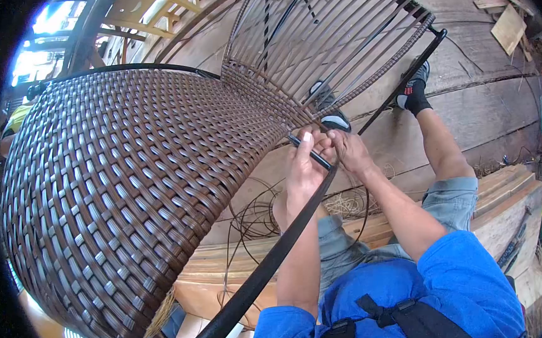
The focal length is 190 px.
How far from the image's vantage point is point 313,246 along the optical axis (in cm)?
32.2

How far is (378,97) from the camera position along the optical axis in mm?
629

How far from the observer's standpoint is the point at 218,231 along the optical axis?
1136mm

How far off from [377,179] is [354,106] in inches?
17.92

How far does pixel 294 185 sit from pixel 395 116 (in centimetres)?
57.0

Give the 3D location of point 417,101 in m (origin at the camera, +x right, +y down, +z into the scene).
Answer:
(0.497, -0.245, 0.493)

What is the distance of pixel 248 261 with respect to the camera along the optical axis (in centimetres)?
75.2

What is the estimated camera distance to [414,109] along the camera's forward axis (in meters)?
0.509

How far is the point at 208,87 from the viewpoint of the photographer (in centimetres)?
31.7

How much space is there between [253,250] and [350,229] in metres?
0.445

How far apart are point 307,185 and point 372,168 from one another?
0.147 meters

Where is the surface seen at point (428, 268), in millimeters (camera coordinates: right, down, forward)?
(248, 158, 198)

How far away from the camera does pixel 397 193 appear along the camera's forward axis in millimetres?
303

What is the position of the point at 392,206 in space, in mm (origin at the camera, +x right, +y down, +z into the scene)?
(219, 67, 295)

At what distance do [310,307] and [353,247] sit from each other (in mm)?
209

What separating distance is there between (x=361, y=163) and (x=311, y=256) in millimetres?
204

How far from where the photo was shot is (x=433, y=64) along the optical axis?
18.95 inches

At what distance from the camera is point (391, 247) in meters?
0.380
